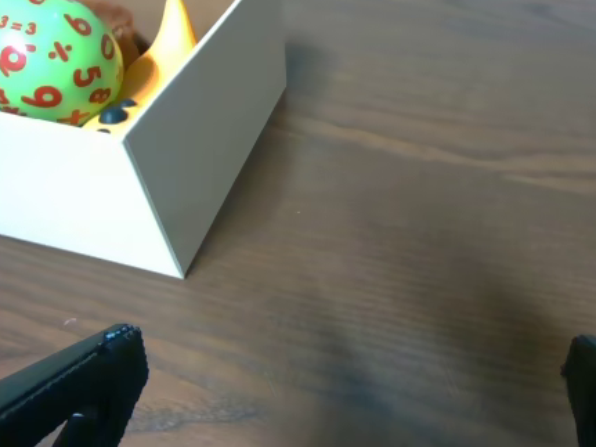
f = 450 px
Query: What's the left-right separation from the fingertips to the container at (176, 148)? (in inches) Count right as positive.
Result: -3.2
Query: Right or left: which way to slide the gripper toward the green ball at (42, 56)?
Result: left
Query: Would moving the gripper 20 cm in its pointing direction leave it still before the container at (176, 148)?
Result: no
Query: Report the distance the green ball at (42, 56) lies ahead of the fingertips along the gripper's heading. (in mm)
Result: 131
